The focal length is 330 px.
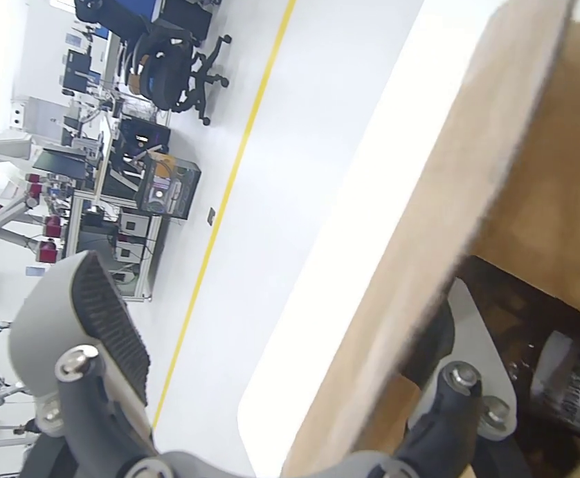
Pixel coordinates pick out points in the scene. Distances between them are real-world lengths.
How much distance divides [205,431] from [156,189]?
1918 mm

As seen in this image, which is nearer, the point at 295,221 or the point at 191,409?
the point at 295,221

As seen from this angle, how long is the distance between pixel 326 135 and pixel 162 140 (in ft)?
9.487

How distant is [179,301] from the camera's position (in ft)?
9.142

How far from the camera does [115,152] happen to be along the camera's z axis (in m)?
2.931

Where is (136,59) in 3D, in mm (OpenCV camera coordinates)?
(-1111, -1307, 2397)

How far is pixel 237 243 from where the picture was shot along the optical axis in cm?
206.0

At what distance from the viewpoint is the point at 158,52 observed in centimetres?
274.4

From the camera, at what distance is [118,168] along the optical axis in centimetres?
290.0

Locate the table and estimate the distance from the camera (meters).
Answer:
[372, 205], 0.434 meters

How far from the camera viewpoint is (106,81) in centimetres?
465.9

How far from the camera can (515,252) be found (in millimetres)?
175

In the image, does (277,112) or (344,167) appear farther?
(277,112)

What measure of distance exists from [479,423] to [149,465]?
0.072 metres

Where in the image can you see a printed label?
[578, 379]

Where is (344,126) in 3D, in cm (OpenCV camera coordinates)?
(22.8, -47.1, 143.7)

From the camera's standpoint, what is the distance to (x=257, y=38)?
7.441ft

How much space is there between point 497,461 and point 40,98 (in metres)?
7.740

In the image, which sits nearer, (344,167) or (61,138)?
(344,167)
